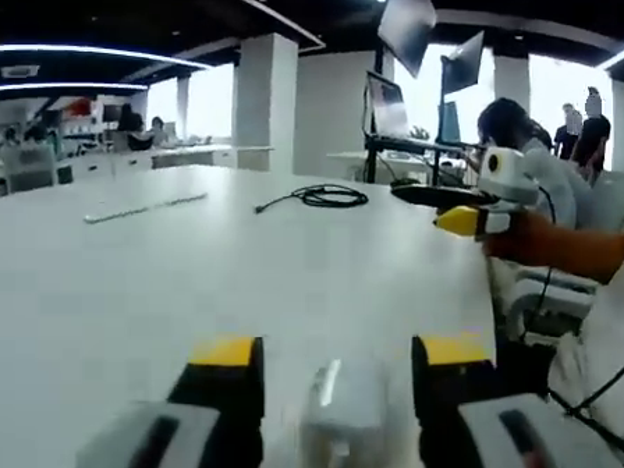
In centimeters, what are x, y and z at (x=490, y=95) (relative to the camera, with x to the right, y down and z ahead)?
(278.6, -210.9, 357.8)

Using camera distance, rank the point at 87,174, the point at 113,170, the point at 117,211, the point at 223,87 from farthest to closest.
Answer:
the point at 223,87 > the point at 113,170 > the point at 87,174 > the point at 117,211

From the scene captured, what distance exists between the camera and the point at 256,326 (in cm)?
22.1

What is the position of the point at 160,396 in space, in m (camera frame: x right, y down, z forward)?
(-0.091, 0.099, 0.139)

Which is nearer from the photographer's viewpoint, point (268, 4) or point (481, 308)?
point (481, 308)

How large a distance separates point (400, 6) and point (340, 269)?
0.900 metres

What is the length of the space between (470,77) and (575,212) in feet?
3.483

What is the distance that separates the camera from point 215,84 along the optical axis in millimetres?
5225

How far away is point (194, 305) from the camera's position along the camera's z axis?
23.9 centimetres

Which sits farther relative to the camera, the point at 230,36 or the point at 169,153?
the point at 230,36

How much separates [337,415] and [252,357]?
41 millimetres

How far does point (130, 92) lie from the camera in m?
5.588

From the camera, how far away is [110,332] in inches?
7.20

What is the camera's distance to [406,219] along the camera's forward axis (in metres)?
0.531

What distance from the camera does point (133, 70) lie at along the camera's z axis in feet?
15.919

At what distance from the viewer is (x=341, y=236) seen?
0.430 m

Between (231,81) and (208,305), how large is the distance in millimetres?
5873

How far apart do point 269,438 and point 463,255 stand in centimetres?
33.3

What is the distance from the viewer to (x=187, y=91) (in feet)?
18.095

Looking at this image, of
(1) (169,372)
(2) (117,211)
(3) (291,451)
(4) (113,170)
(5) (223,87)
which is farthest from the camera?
(5) (223,87)

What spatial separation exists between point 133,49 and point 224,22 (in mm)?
1888

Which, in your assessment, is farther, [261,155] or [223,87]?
[223,87]

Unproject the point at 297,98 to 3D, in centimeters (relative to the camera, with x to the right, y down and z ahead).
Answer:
(-30.8, -256.2, 515.6)
